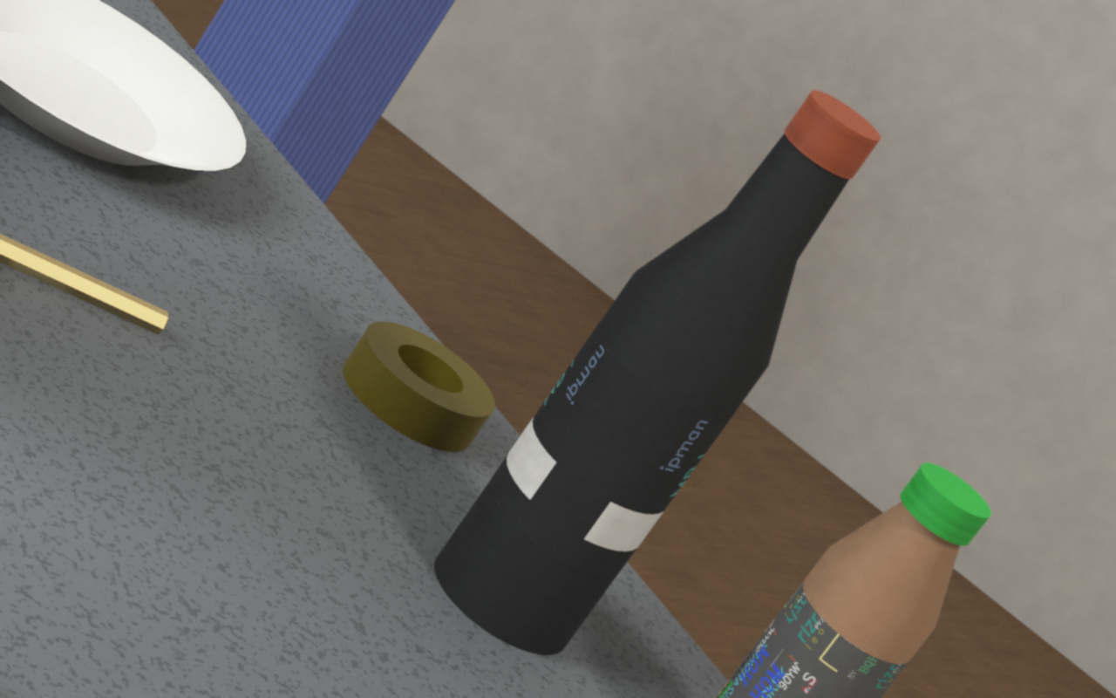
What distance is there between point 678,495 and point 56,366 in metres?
2.71

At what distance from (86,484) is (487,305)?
2921 mm

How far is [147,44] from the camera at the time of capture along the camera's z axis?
1.34 m

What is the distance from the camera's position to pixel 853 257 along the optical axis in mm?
4104

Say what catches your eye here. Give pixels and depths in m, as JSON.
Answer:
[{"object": "bottle", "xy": [867, 598], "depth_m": 1.022}]

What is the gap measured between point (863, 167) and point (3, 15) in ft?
9.39

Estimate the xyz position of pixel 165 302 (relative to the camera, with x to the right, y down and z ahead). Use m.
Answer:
(-0.157, -0.019, 1.165)

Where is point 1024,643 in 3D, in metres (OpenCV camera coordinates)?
(0.644, 0.406, 4.028)

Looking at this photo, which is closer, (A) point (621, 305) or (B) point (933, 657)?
(A) point (621, 305)

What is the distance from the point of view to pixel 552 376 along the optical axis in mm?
3839

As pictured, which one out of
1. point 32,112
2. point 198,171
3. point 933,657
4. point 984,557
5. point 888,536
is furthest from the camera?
point 984,557

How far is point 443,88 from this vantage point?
428.6 cm

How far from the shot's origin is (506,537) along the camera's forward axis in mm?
1076

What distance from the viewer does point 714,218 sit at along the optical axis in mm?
1054

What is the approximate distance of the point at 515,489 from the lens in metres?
1.08

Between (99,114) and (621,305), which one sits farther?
(99,114)

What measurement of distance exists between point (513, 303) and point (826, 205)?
9.682ft

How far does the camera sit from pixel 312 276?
127.7cm
